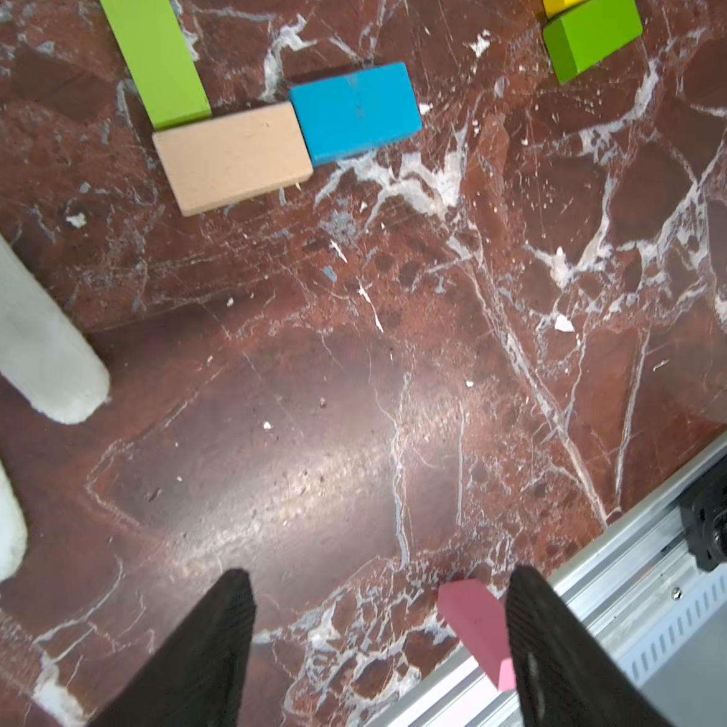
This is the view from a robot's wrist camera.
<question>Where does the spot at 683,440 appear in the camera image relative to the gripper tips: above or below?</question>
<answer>above</answer>
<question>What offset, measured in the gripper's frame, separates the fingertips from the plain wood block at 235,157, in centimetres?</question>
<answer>6.1 left, 7.7 up, 13.0 forward</answer>
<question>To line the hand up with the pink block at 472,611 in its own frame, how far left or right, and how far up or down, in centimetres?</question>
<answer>5.1 right, 13.8 down</answer>
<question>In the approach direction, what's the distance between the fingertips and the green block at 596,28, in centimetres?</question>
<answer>23.4</answer>
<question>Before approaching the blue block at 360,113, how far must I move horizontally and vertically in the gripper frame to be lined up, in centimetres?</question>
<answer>0.9 left, 9.3 up</answer>
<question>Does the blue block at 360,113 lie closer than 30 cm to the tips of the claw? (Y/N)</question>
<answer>Y</answer>
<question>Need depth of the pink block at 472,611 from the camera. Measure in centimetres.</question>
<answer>23.3</answer>
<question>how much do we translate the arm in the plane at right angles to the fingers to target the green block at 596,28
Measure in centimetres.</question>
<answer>12.6 right, 13.5 up</answer>
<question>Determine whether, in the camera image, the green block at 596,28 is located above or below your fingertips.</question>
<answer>above</answer>
